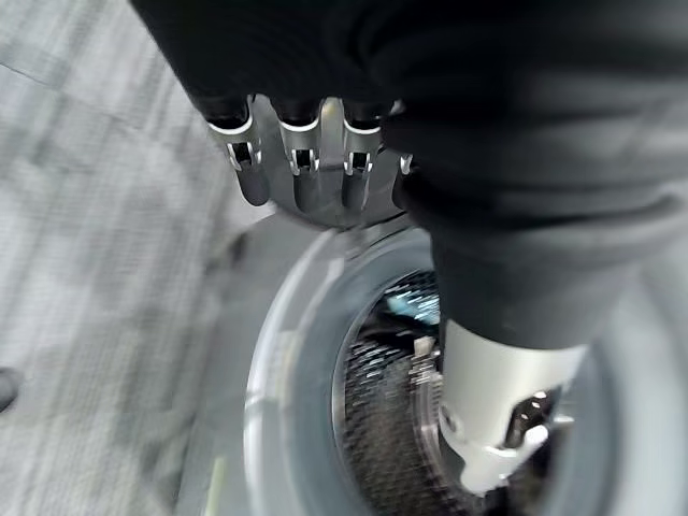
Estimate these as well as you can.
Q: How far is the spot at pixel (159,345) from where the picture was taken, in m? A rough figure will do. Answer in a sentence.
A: The camera is separated from the spot at pixel (159,345) by 0.57 m.
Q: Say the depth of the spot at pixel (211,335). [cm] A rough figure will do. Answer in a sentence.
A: The depth of the spot at pixel (211,335) is 63 cm.
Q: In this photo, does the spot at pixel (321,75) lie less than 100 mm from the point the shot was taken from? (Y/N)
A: Y.
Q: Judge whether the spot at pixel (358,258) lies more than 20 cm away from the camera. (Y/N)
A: Y.
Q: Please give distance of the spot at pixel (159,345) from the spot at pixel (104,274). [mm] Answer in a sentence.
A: Measured point to point, the spot at pixel (159,345) and the spot at pixel (104,274) are 142 mm apart.
